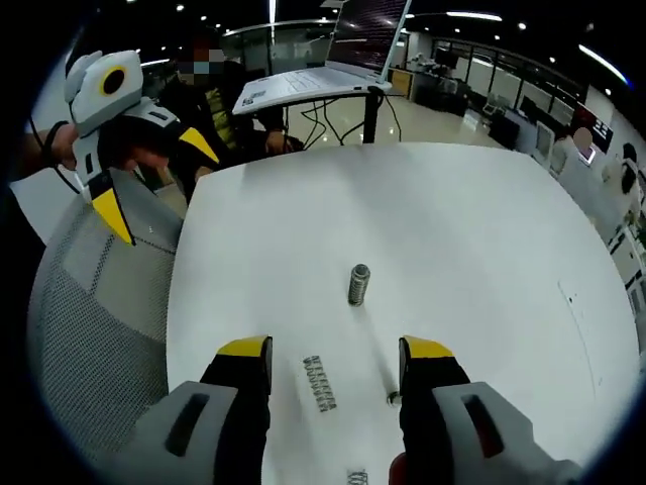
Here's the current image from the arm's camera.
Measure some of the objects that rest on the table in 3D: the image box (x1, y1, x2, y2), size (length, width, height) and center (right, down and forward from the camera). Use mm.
- metal spring: [348, 264, 370, 306], [14, 12, 58], [31, 42, 188] mm

